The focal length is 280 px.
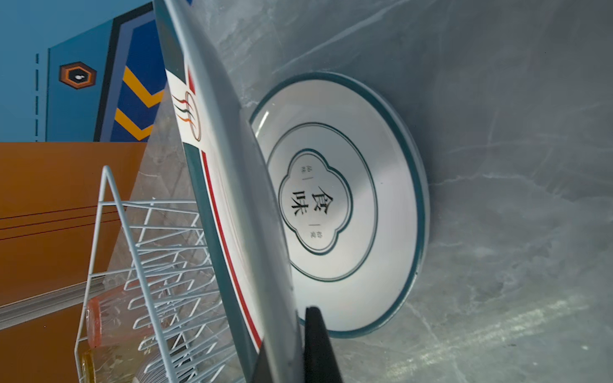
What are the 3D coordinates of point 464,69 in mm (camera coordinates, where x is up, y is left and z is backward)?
(66, -91, -157)

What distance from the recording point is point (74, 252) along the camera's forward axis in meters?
0.74

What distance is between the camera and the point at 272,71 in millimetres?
268

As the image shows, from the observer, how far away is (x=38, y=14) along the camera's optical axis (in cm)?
31.6

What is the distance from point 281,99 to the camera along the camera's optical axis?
22.0 cm

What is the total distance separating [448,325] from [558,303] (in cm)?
5.9

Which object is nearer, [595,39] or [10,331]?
[595,39]

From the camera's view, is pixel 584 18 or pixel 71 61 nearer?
pixel 584 18

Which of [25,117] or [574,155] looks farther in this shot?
[25,117]

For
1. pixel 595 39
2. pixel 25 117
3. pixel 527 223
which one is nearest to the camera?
pixel 595 39

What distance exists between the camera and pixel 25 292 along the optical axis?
2.523 feet

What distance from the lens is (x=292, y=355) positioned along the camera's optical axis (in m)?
0.07

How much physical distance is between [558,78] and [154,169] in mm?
548

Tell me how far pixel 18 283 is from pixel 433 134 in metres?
1.00

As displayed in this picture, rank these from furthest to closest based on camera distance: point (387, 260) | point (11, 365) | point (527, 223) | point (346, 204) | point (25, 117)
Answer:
point (11, 365), point (25, 117), point (346, 204), point (387, 260), point (527, 223)

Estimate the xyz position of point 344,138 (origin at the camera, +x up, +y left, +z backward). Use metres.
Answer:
(0.036, -0.026, -0.196)

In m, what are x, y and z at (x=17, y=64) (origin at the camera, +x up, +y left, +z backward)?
(0.156, 0.379, -0.348)

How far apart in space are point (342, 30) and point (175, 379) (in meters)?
0.27

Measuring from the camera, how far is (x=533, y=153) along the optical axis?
143 millimetres

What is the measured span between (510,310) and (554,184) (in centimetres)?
6.8

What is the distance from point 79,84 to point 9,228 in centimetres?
36.9

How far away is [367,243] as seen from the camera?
0.20m

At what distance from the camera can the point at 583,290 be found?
14.0 cm
